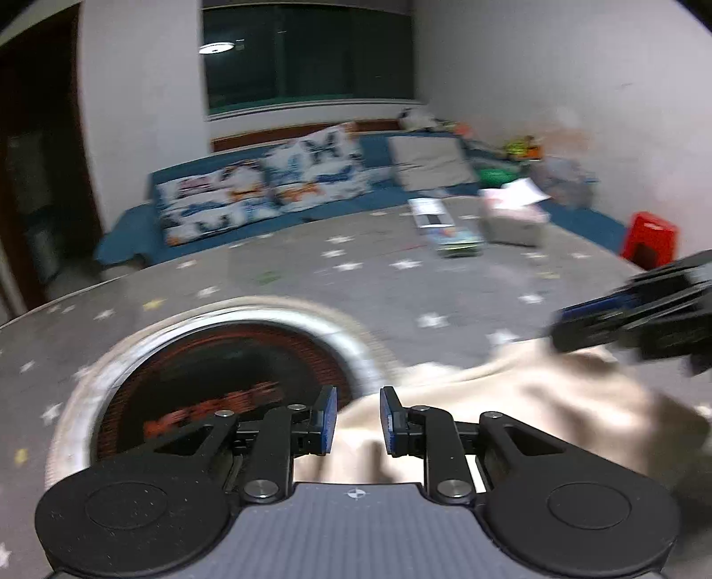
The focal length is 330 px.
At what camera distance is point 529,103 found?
183.0cm

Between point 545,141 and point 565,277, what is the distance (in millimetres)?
2190

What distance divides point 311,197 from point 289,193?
126mm

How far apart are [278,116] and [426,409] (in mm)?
2650

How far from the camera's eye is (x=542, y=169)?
1.74 meters

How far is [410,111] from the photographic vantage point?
2207 mm

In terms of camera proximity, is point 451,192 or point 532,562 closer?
point 532,562

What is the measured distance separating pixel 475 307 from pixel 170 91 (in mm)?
2096

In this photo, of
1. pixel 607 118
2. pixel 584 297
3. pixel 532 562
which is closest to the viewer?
pixel 532 562

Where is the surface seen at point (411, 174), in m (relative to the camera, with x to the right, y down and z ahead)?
(0.366, -0.947, 2.098)

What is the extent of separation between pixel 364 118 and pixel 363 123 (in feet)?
0.78

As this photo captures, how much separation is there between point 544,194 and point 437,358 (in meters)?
2.06

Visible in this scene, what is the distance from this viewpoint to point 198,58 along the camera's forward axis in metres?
1.37

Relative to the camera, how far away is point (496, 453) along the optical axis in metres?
0.08

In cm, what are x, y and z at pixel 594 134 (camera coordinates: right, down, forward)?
(153.4, -115.5, 148.8)

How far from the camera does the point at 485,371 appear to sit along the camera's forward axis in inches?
8.45

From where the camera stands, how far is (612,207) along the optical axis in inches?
62.24

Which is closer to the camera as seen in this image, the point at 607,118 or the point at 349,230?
the point at 349,230

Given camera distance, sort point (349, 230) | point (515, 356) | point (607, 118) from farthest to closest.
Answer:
point (607, 118) → point (349, 230) → point (515, 356)

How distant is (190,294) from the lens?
37.2 cm

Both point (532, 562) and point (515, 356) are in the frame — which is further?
point (515, 356)

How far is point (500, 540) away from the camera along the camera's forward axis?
44mm

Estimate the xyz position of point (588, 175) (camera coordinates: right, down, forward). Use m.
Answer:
(1.477, -0.882, 1.603)
